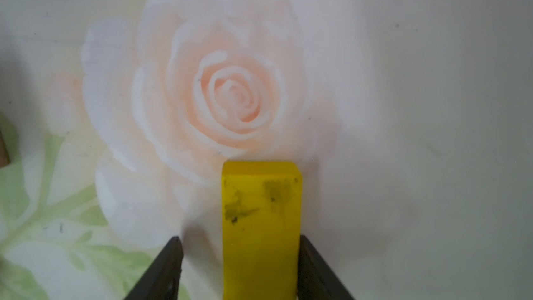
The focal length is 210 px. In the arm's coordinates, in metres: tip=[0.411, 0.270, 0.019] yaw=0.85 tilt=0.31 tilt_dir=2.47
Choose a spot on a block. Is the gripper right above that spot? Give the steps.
Block: pixel (261, 221)
Going straight down, the gripper lands at: (239, 245)
Offset right in the picture ≈ 0.008 m
Offset up in the picture ≈ 0.018 m
Picture right, in the arm's axes = (cos(yaw), sin(yaw)) = (cos(0.85), sin(0.85)) = (0.660, 0.751)
Picture up, in the arm's axes = (-sin(yaw), cos(yaw)) = (-0.751, 0.660)
Move = offset right × picture right + offset up × picture up = 0.008 × (0.660, 0.751) + 0.018 × (-0.751, 0.660) = (-0.008, 0.018) m
New position = tip + move = (0.411, 0.270) + (-0.008, 0.018) = (0.403, 0.288) m
Length of the move = √((-0.008)² + 0.018²) = 0.01970 m
Lined up (within 0.02 m)? 0.01970 < 0.02, so yes
